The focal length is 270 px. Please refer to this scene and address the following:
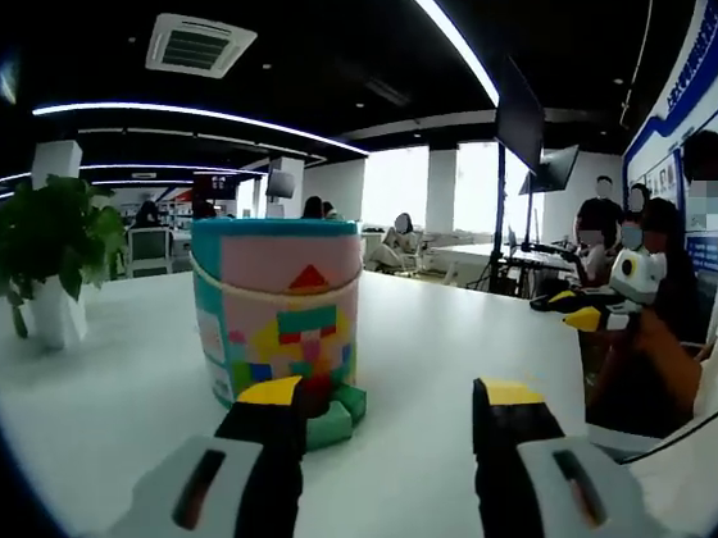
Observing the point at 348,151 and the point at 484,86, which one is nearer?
the point at 484,86

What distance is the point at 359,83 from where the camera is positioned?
3004mm

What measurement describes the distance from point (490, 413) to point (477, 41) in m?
2.999

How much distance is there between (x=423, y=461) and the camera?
19.3 centimetres

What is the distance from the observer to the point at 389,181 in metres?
5.463

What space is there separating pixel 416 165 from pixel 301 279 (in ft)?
17.789

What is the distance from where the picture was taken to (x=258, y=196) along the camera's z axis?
18.917 feet

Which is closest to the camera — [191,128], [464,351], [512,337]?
[464,351]

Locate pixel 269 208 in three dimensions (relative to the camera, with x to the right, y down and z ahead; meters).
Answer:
(-1.206, -0.805, 3.421)

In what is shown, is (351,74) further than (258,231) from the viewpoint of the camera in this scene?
Yes

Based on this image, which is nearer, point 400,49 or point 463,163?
point 400,49

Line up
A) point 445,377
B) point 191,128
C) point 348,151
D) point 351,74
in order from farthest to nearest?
point 348,151
point 191,128
point 351,74
point 445,377

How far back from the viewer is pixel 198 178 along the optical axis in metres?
2.815

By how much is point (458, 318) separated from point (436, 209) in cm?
469.9

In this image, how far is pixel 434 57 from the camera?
2217 millimetres

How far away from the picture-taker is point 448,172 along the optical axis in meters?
4.720

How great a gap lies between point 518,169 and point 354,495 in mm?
4976

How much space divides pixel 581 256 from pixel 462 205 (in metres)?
3.135

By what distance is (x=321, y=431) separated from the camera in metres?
0.206

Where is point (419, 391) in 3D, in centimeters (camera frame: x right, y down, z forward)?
(7.4, 15.5, 30.8)

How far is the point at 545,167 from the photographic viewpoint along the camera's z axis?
143.9 cm

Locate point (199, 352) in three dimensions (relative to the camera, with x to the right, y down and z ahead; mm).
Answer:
(-257, 133, 361)

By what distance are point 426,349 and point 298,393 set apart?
0.362 m
